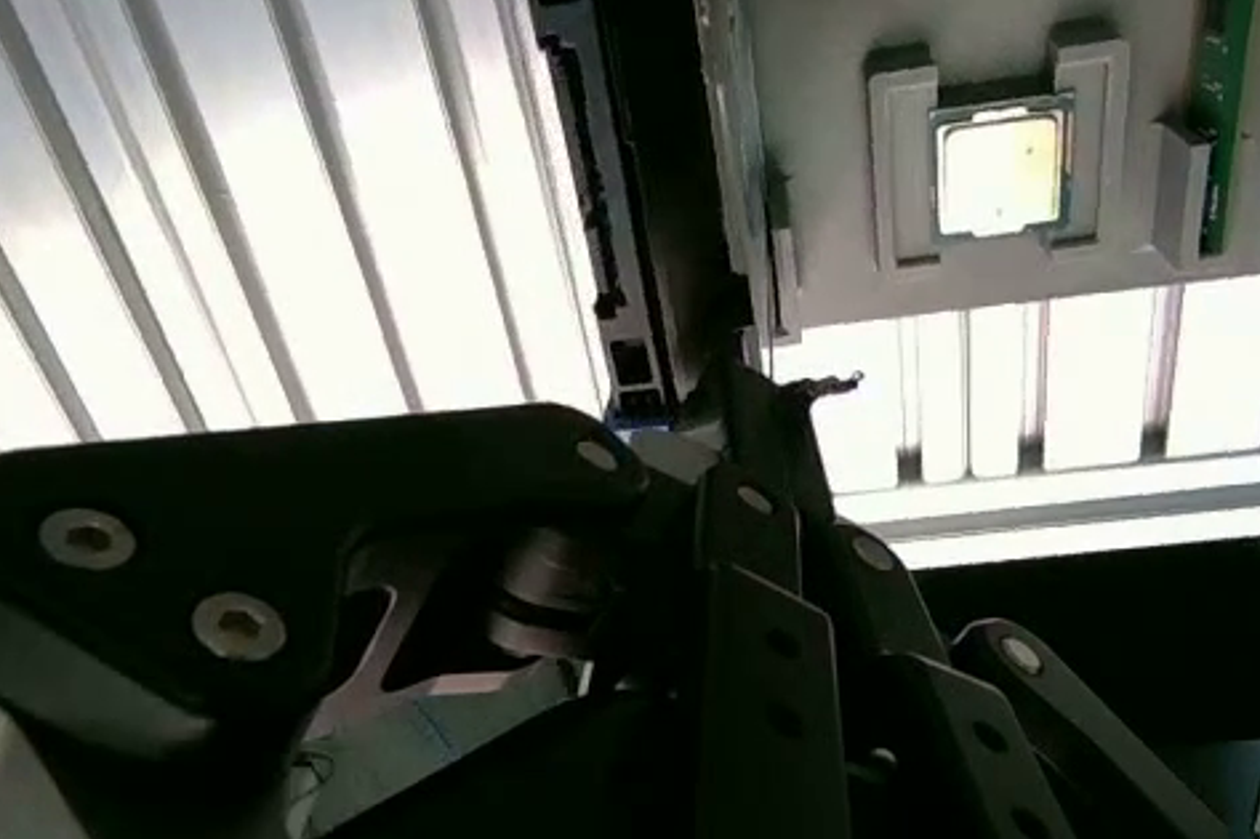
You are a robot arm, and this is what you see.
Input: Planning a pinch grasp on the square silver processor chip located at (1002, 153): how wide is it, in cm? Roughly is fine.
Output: 3 cm
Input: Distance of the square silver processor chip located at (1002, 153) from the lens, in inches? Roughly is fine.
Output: 11 in
